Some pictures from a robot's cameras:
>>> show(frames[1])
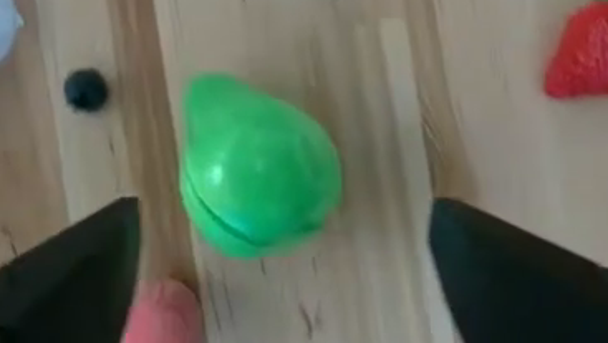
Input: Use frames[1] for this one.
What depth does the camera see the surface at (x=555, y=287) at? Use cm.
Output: 7.6 centimetres.
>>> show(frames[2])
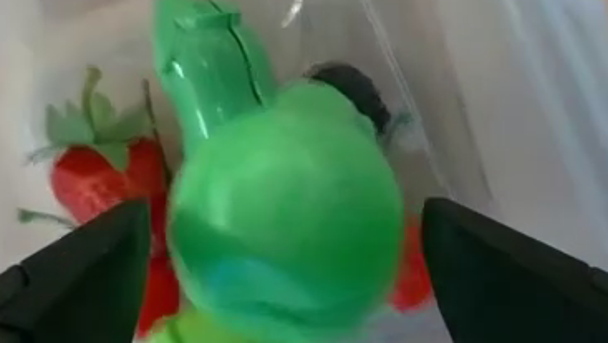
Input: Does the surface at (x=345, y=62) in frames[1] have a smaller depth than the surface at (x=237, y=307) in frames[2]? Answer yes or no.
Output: No.
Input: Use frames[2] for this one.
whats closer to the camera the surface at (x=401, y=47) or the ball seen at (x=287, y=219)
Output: The ball seen at (x=287, y=219).
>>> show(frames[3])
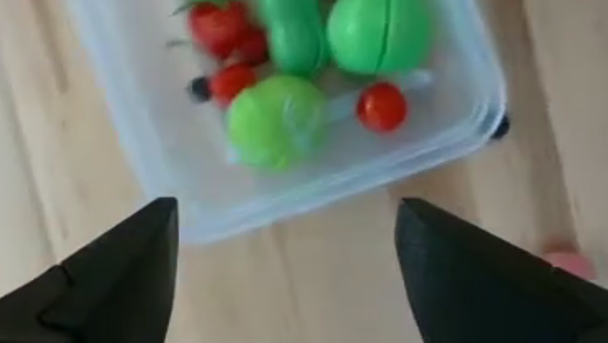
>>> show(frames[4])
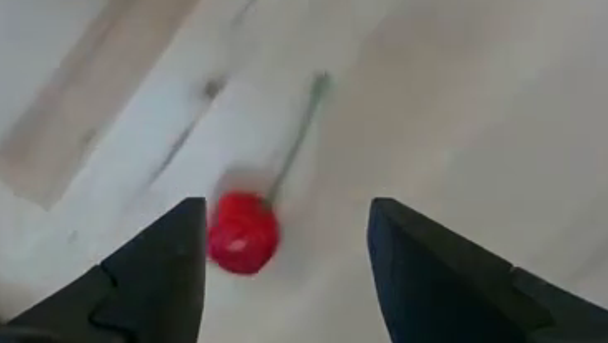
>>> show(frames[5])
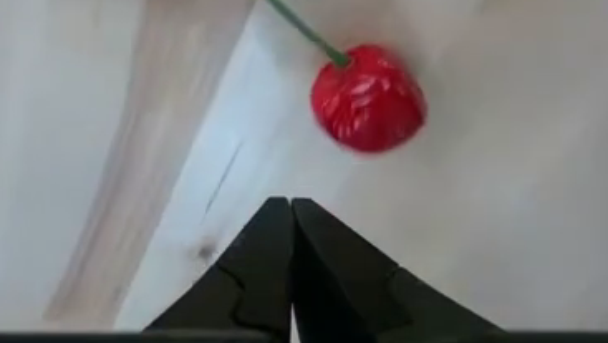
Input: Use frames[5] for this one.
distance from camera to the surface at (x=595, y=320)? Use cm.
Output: 19.2 centimetres.
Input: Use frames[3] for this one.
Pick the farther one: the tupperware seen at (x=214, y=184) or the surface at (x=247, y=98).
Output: The tupperware seen at (x=214, y=184).
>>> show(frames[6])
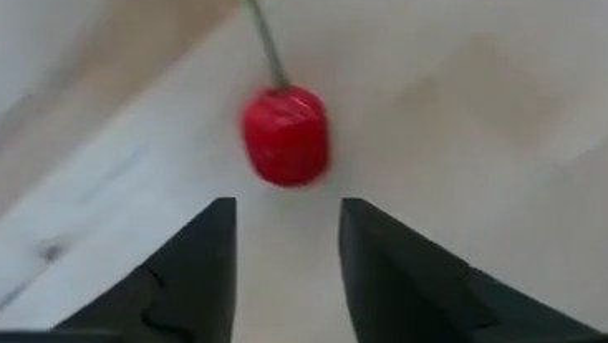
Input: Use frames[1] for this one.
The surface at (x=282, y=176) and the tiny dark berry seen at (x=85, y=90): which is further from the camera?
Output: The tiny dark berry seen at (x=85, y=90).
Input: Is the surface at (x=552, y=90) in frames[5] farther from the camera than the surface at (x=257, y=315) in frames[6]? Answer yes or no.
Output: No.
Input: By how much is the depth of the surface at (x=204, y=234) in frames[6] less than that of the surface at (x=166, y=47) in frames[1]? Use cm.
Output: 10.2 centimetres.
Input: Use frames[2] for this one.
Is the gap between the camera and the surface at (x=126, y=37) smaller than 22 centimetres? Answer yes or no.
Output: Yes.
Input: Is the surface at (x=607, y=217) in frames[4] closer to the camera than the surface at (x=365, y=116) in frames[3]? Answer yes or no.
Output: Yes.
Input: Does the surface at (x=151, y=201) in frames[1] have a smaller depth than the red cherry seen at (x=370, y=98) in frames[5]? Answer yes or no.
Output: No.
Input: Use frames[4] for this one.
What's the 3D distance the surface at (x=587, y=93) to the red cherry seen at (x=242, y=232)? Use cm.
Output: 10.9 centimetres.
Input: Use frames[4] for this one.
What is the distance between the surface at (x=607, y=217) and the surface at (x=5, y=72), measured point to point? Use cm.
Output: 19.0 centimetres.
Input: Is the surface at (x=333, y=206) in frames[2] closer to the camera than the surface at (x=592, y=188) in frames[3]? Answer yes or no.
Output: Yes.
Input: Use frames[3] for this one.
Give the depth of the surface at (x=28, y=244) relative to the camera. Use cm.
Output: 35.2 centimetres.
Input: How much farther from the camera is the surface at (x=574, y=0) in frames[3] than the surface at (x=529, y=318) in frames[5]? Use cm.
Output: 8.2 centimetres.
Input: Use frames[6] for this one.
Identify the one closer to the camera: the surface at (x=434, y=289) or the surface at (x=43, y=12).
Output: The surface at (x=434, y=289).
